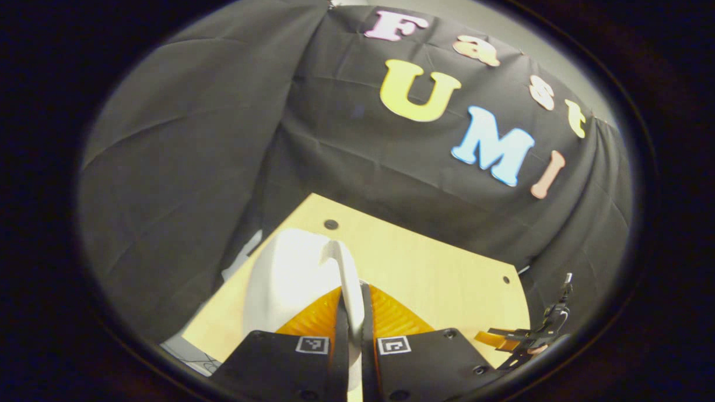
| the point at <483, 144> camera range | 714 millimetres |
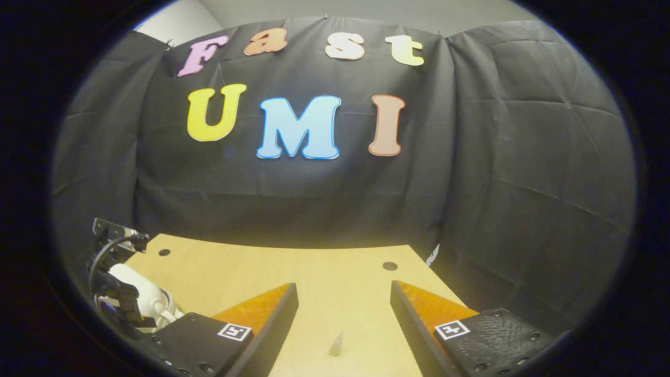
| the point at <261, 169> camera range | 799 millimetres |
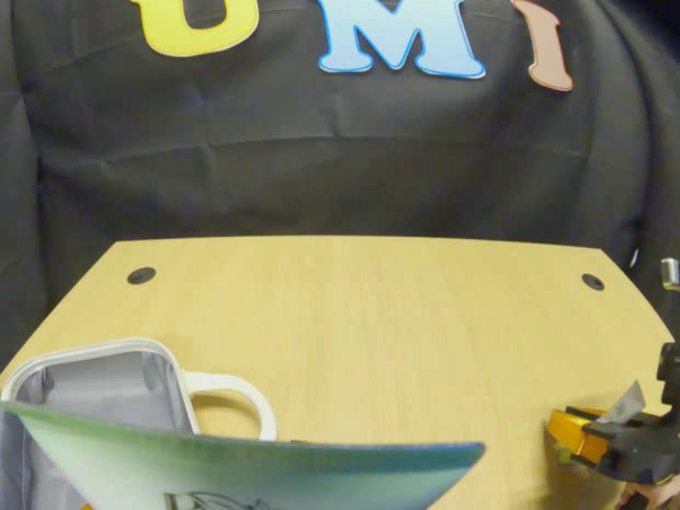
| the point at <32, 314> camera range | 858 millimetres |
